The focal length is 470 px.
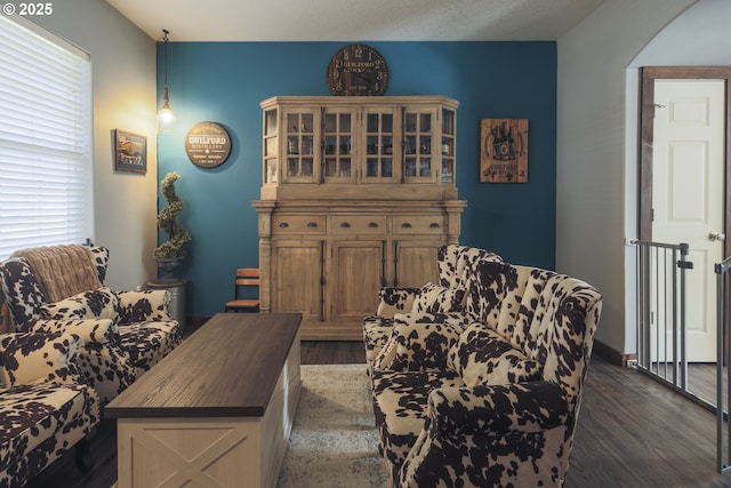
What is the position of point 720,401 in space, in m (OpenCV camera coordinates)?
(1.67, 0.74, 2.20)

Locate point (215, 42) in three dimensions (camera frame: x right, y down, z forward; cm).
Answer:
(-152, -204, 474)

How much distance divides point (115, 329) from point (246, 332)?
71 centimetres

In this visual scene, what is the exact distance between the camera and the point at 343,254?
424 cm

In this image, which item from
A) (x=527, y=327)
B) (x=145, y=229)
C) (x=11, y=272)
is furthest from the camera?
(x=145, y=229)

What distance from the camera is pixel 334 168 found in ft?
14.3

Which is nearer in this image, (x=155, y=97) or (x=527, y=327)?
(x=527, y=327)

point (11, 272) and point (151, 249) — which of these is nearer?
point (11, 272)

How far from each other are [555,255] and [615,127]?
156cm

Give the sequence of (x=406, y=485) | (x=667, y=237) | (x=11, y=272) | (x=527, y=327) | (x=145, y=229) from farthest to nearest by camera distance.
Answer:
(x=145, y=229) → (x=667, y=237) → (x=11, y=272) → (x=527, y=327) → (x=406, y=485)

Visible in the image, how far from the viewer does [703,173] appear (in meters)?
3.62

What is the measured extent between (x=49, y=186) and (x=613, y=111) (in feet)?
14.0

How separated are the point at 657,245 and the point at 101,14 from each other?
4591 mm

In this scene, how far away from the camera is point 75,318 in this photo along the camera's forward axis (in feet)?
8.65

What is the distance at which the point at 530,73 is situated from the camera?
4797 mm

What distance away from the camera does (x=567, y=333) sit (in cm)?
149

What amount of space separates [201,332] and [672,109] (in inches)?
148

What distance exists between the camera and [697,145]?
362 cm

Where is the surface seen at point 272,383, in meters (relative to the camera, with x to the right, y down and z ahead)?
(-0.37, 0.56, 1.87)

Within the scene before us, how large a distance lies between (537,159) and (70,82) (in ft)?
13.8

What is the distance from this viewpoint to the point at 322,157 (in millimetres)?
4328

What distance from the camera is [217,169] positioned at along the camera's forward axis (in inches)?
189

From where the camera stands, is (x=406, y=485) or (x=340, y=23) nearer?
(x=406, y=485)
